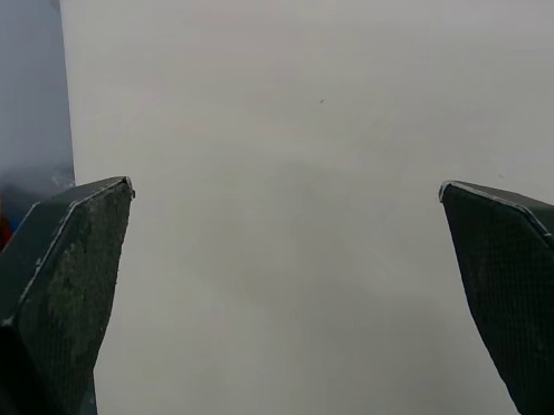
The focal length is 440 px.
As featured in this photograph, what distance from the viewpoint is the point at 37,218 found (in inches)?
2.63

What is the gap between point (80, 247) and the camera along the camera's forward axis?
0.069 m

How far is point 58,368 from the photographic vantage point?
62 mm

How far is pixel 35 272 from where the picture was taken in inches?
2.26

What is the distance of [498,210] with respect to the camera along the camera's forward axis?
0.078 m

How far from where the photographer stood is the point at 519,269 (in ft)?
0.236

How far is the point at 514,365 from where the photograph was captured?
0.073 m

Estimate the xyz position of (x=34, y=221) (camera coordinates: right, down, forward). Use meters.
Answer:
(-0.037, 0.002, 0.066)

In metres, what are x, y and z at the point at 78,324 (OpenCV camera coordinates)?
(-0.031, 0.018, 0.068)

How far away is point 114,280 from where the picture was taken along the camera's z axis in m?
0.087

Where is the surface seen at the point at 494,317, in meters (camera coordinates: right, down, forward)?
(0.039, 0.020, 0.080)

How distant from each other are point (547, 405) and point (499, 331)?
1.5cm

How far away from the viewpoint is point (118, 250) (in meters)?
0.090
